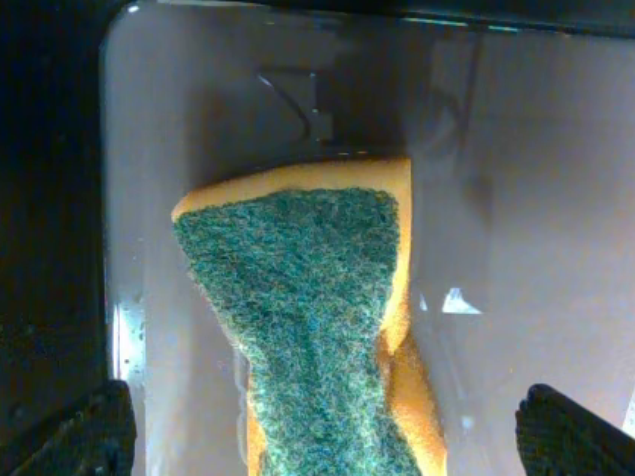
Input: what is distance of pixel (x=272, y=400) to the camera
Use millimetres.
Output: 113 millimetres.
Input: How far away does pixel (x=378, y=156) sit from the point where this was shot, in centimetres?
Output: 12.7 centimetres.
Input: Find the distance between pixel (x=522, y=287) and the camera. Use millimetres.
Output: 133 millimetres.
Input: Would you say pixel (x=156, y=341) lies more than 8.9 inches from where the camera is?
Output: No.
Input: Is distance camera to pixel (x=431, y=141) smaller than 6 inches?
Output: Yes.
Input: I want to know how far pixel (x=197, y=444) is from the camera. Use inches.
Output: 6.2 inches.
